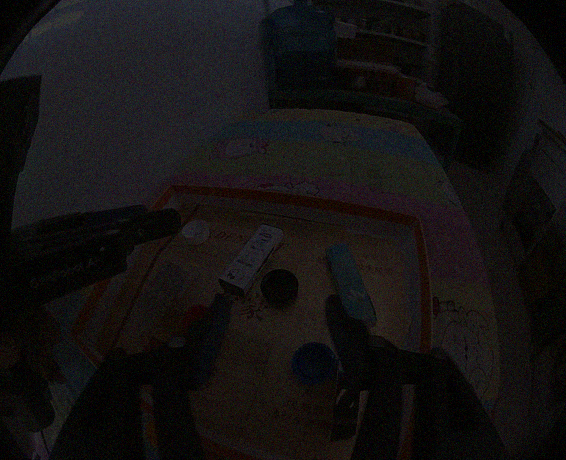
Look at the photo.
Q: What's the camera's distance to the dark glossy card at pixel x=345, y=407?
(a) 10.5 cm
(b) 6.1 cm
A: a
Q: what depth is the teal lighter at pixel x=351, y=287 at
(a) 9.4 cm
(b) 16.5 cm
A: b
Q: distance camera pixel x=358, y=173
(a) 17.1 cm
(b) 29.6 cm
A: b
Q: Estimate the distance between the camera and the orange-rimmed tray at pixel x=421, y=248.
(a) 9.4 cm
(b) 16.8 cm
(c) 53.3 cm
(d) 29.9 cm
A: b
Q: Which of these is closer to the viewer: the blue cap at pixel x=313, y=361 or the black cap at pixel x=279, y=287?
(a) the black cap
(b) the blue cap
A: b
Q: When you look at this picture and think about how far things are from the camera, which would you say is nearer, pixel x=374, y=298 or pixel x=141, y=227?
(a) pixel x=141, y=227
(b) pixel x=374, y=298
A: a
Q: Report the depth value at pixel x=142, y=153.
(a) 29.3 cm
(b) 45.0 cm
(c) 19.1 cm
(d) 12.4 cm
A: a
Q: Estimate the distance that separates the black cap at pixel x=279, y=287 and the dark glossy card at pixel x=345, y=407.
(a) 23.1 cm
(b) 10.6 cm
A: b
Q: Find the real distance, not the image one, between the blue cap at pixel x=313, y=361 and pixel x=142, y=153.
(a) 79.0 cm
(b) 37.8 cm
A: b
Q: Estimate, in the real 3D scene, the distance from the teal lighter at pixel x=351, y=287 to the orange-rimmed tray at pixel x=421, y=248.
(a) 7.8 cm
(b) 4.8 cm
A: a
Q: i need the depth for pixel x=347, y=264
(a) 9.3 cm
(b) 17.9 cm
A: b
